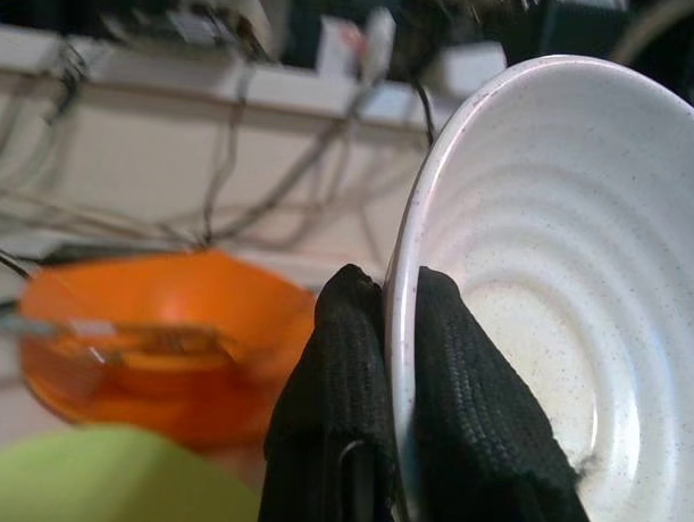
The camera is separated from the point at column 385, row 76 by 49 cm.
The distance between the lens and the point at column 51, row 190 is 53 cm.
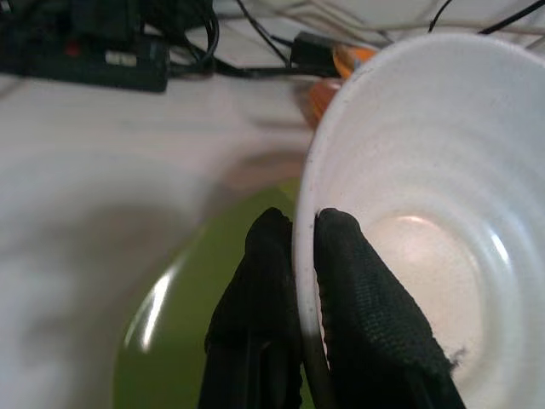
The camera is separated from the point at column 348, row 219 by 8 cm.
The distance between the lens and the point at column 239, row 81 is 38 cm.
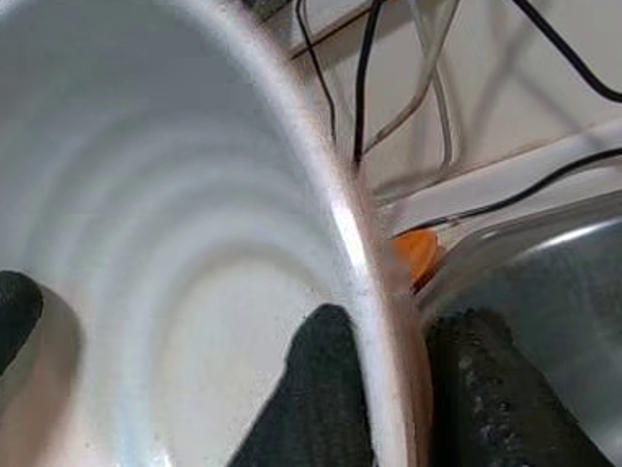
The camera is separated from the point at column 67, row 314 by 18 cm.
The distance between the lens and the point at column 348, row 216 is 7 cm.
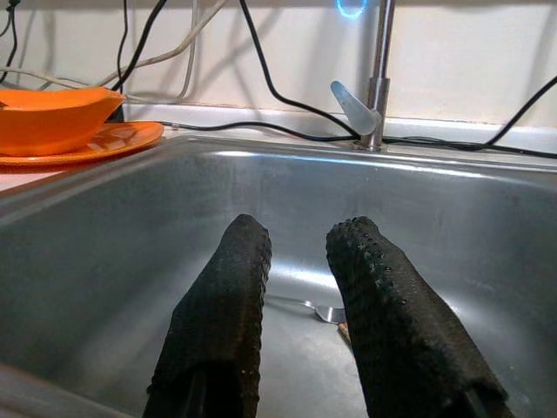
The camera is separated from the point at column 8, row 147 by 36 cm.
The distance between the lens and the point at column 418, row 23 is 45 cm.
